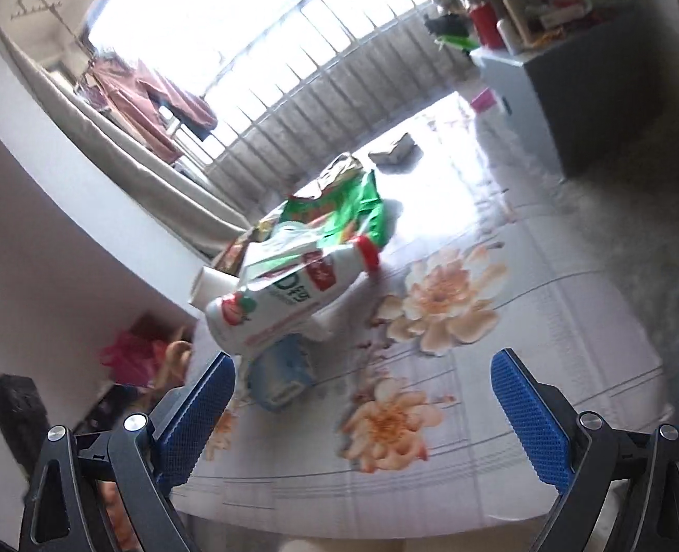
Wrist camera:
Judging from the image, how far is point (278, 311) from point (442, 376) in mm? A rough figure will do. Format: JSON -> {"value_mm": 167}
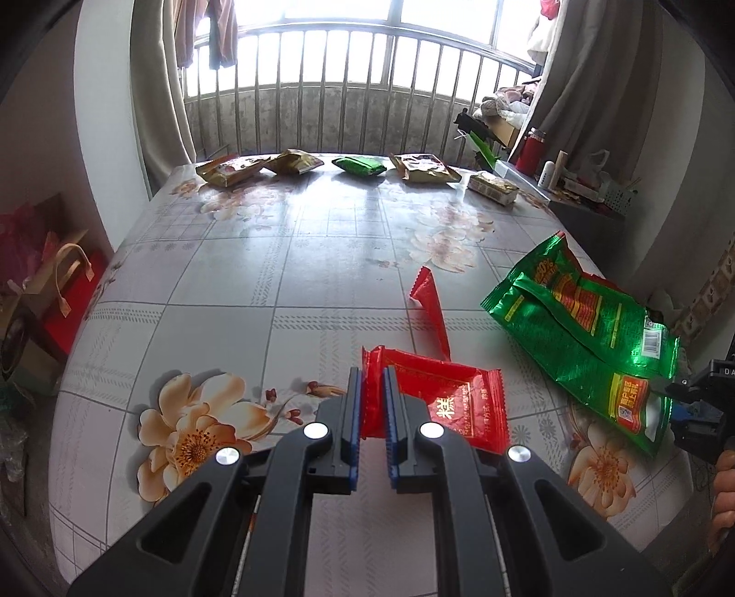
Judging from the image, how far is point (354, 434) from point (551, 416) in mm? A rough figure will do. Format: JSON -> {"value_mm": 162}
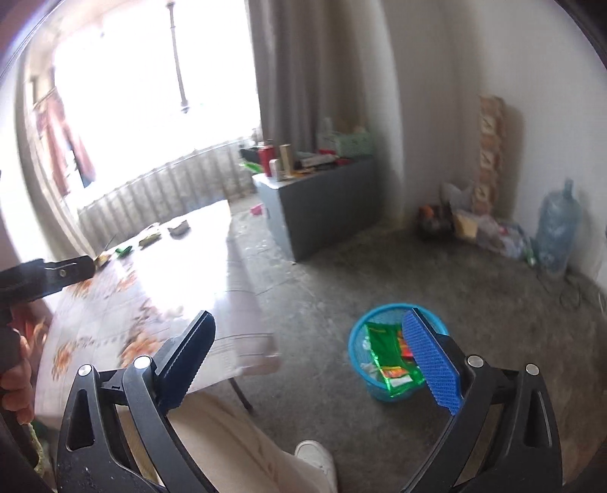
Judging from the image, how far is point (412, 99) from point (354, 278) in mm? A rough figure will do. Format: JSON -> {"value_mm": 954}
